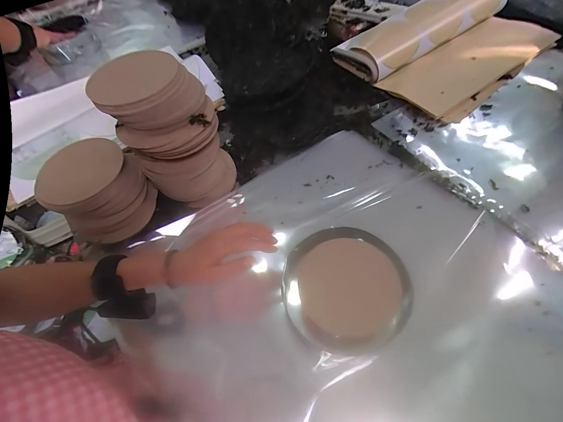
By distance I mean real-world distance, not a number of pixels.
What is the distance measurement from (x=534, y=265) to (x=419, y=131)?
0.33 metres

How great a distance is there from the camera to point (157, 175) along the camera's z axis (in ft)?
1.57

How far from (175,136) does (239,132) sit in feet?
0.75

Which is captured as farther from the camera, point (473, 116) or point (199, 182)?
point (473, 116)

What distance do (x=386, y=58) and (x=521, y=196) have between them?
435 mm

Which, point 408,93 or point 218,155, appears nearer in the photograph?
point 218,155

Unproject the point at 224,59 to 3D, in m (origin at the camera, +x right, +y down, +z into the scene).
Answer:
(-0.160, -0.421, 0.785)

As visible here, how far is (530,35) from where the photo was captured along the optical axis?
732mm

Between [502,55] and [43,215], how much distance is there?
1.76 m

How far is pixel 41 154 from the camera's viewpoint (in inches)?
22.85

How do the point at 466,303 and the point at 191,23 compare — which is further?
the point at 191,23

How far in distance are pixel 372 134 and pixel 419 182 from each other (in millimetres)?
181

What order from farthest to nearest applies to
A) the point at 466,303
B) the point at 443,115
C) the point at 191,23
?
the point at 191,23 → the point at 443,115 → the point at 466,303

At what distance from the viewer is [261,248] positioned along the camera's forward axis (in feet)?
1.21

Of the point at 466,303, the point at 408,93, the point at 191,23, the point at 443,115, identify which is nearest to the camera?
the point at 466,303

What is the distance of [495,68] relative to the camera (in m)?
0.68

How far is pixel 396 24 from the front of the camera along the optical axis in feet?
2.37

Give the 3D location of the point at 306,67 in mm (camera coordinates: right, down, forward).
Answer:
(65, -374, 737)

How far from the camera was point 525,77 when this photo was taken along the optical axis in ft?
2.25

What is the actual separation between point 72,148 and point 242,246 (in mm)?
353

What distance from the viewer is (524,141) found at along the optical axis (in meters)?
0.59

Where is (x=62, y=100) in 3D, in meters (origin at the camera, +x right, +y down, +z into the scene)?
(-0.650, -0.328, 0.841)

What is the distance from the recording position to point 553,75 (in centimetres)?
69.5
